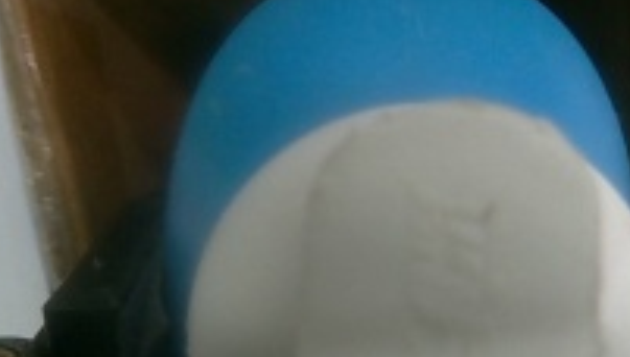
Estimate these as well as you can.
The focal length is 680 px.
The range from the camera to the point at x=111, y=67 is 0.12m.
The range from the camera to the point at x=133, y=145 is 0.12m.
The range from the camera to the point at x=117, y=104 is 0.12m.
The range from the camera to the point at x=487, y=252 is 0.06m.
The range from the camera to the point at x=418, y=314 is 0.06m.
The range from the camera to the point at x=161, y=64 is 0.15m.
